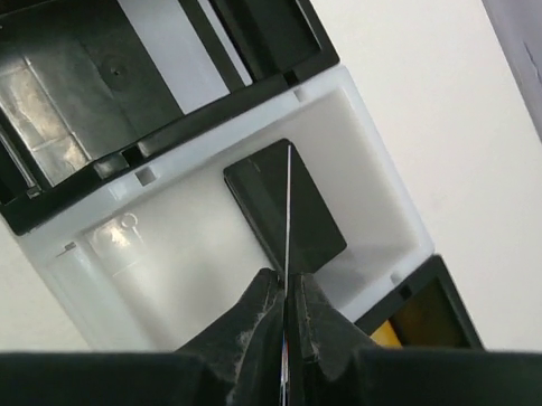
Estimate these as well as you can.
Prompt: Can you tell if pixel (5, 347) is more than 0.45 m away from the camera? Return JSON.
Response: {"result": false}

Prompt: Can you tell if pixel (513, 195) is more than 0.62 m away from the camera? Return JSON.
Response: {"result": false}

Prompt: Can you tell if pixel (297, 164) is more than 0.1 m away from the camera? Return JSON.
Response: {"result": true}

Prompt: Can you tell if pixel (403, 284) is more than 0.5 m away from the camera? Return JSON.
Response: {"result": false}

